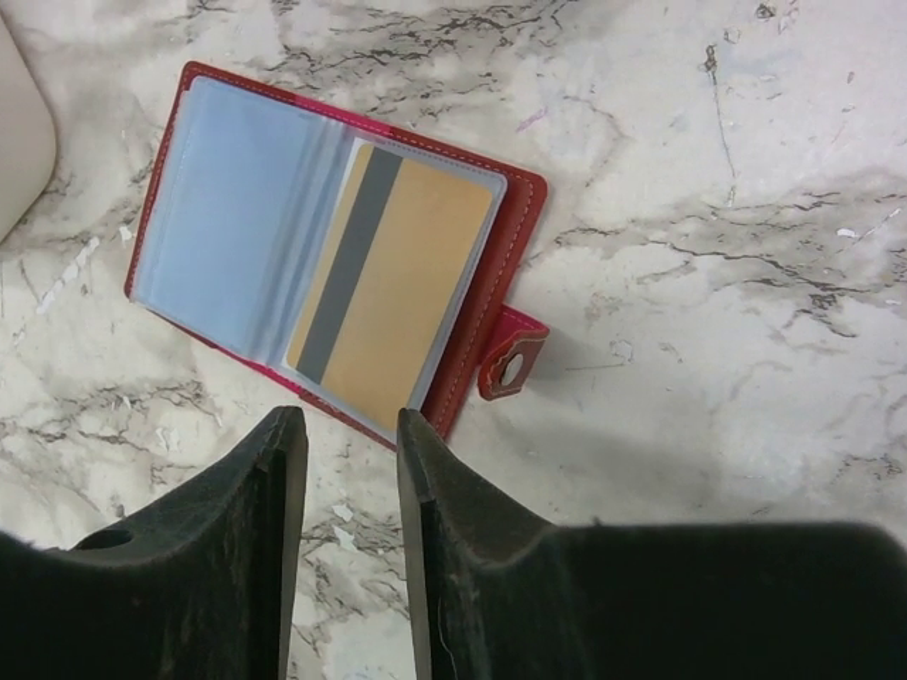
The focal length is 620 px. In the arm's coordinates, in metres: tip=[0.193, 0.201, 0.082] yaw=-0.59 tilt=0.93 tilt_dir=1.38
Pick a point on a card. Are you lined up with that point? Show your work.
Card: at (414, 208)
Spot straight below the gripper: (444, 392)
Offset right in the image ≈ -0.008 m
Offset up in the image ≈ 0.061 m
Image right, in the arm's axes = (cos(yaw), sin(yaw)) = (cos(-0.59), sin(-0.59)) = (0.831, -0.556)
Image up, in the arm's axes = (-sin(yaw), cos(yaw)) = (0.556, 0.831)
Move = offset right × image right + offset up × image up = -0.008 × (0.831, -0.556) + 0.061 × (0.556, 0.831) = (0.027, 0.055) m
Goal = tip + move = (0.193, 0.201) + (0.027, 0.055) = (0.220, 0.256) m
Distance to move = √(0.027² + 0.055²) = 0.061 m
Lined up (within 0.02 m)? 0.061 ≥ 0.02, so no
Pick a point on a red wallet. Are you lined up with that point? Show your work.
Red wallet: at (294, 145)
Spot straight below the gripper: (444, 392)
Offset right in the image ≈ -0.054 m
Offset up in the image ≈ 0.088 m
Image right, in the arm's axes = (cos(yaw), sin(yaw)) = (cos(-0.59), sin(-0.59)) = (0.831, -0.556)
Image up, in the arm's axes = (-sin(yaw), cos(yaw)) = (0.556, 0.831)
Move = offset right × image right + offset up × image up = -0.054 × (0.831, -0.556) + 0.088 × (0.556, 0.831) = (0.004, 0.103) m
Goal = tip + move = (0.193, 0.201) + (0.004, 0.103) = (0.197, 0.304) m
Distance to move = √(0.004² + 0.103²) = 0.103 m
Lined up (within 0.02 m)? 0.103 ≥ 0.02, so no
